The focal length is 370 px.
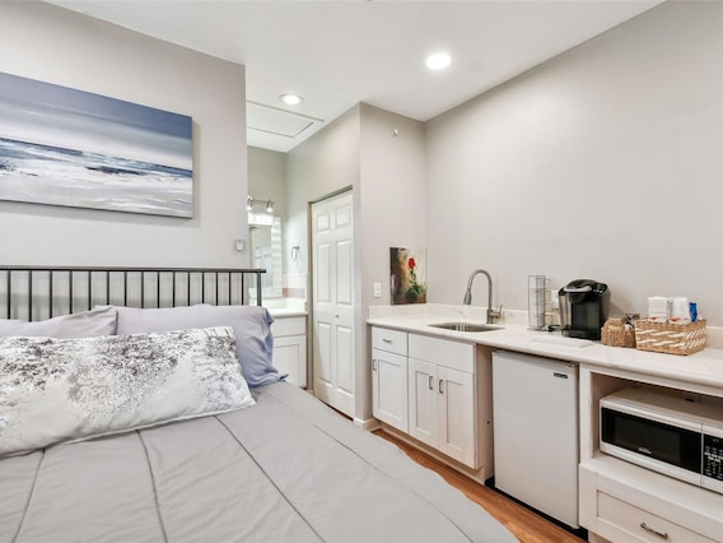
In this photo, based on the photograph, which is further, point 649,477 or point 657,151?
point 657,151

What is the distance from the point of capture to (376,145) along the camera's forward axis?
3.08 meters

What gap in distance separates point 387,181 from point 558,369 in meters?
1.99

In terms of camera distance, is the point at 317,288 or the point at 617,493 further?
the point at 317,288

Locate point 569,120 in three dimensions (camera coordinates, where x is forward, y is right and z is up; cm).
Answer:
(229, 132, 95)

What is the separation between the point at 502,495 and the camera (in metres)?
2.04

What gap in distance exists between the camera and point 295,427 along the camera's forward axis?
1285 millimetres

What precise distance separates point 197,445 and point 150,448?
0.47 ft

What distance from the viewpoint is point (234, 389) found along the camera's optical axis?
4.86 ft

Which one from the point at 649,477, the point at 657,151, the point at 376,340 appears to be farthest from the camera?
the point at 376,340

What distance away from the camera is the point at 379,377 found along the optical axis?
290cm

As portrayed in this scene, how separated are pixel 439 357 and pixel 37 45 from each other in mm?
2722

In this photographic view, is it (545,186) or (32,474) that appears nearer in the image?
(32,474)

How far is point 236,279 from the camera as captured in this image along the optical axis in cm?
242

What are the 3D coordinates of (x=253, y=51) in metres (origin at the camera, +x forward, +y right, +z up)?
(2.34, -0.66, 1.36)

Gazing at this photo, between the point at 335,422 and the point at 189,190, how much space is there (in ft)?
5.40

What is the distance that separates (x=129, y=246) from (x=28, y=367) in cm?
99

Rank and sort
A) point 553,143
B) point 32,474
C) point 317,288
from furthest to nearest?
point 317,288 → point 553,143 → point 32,474

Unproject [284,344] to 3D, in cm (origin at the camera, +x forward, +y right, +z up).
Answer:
(363, -73, -71)

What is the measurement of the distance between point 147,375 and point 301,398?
588 mm

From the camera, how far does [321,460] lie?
3.42 ft

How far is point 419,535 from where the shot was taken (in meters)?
0.74

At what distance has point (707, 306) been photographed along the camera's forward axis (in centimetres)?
172
